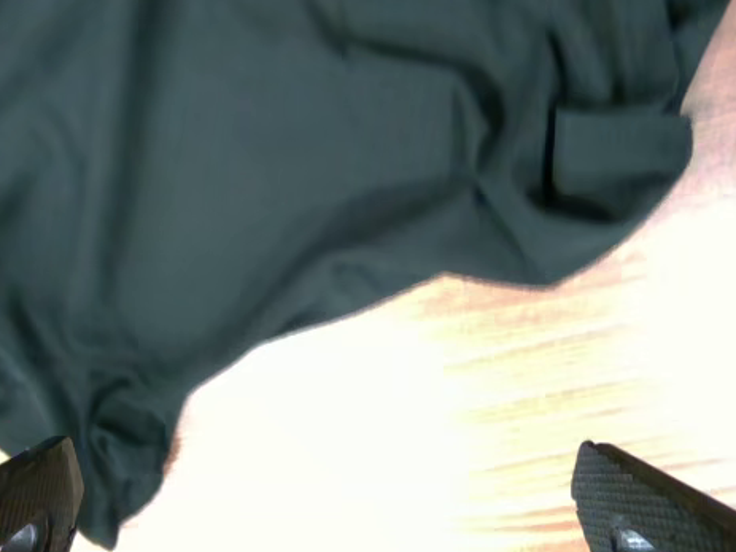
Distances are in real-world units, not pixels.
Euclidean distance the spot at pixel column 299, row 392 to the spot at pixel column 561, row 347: 0.160 metres
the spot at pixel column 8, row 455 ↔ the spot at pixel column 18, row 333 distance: 0.118 metres
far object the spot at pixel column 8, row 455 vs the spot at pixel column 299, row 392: the spot at pixel column 8, row 455
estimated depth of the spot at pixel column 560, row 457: 0.317 metres
